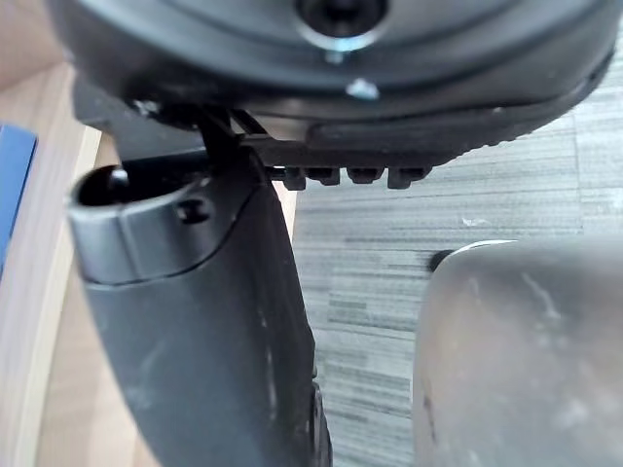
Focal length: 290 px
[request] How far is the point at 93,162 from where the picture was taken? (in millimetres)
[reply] I'd say 355 millimetres.
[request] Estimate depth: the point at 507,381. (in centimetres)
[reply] 7.8 centimetres.
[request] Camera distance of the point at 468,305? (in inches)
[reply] Roughly 3.8 inches from the viewpoint.
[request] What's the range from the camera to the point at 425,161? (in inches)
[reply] Estimated at 2.9 inches.
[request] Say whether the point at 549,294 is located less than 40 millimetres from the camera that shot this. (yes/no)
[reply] No.
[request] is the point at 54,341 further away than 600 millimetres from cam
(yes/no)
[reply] No.
